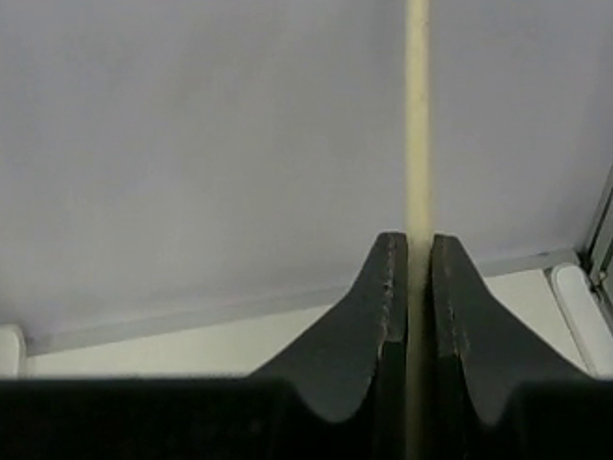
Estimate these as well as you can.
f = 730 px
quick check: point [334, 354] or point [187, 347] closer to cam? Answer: Point [334, 354], it seems.
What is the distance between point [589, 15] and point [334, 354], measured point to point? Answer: I'd say 53 cm.
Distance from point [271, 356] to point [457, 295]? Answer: ~61 cm
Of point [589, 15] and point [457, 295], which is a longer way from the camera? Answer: It would be point [589, 15].
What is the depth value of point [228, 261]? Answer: That's 70 cm.
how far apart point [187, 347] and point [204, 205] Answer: That's roughly 15 cm.
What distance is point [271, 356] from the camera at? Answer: It's about 70 cm away.
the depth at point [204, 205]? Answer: Point [204, 205] sits about 64 cm away.
